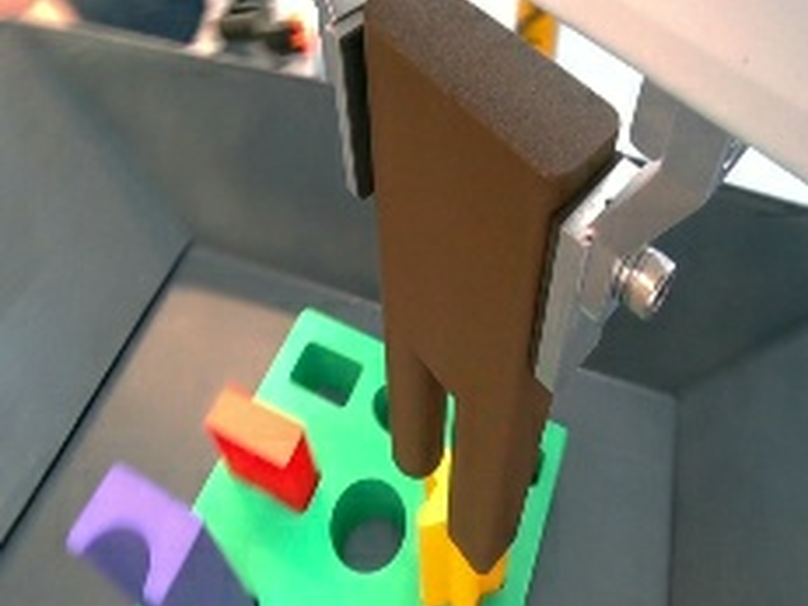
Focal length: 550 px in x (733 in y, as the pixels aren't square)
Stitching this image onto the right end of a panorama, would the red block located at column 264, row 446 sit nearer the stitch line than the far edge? yes
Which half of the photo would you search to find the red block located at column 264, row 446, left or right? left
